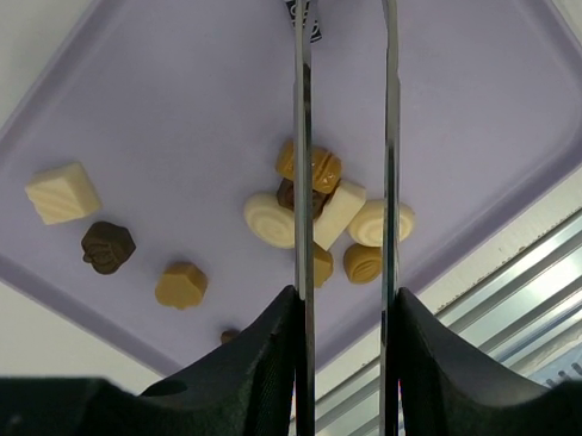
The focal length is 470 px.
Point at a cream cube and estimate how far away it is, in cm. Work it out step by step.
Pixel: (62, 195)
Edges: (51, 170), (73, 219)
Apparent size = √((73 − 51)² + (219 − 170)²) = 54 px
Actual size ≈ 2.7 cm
Depth = focal length × actual size ÷ apparent size = 470 × 2.7 ÷ 54 = 23.5 cm
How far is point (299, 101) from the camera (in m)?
0.235
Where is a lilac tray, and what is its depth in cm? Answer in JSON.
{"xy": [166, 94], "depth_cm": 23.0}
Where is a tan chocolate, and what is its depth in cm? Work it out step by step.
Pixel: (181, 286)
Edges: (160, 278), (204, 293)
Apparent size = √((204 − 160)² + (293 − 278)²) = 46 px
Actual size ≈ 2.6 cm
Depth = focal length × actual size ÷ apparent size = 470 × 2.6 ÷ 46 = 26.6 cm
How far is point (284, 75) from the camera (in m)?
0.229
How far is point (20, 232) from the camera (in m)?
0.260
